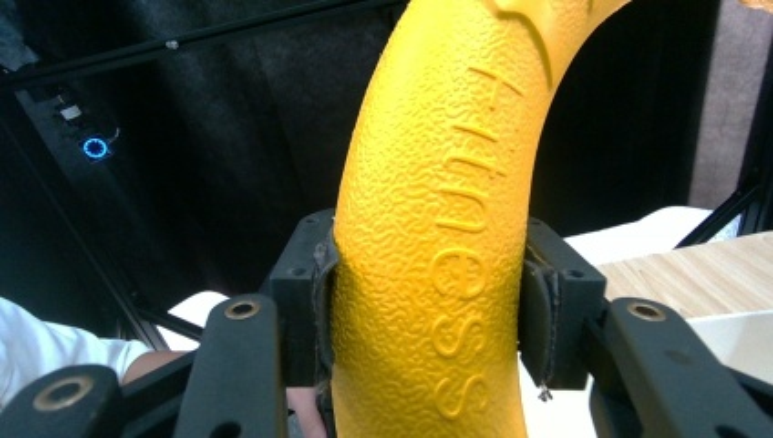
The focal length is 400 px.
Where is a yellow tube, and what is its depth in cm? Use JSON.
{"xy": [432, 208], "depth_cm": 7.4}
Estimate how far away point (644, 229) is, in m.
1.305
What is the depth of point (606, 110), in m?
1.241
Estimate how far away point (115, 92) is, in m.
1.084
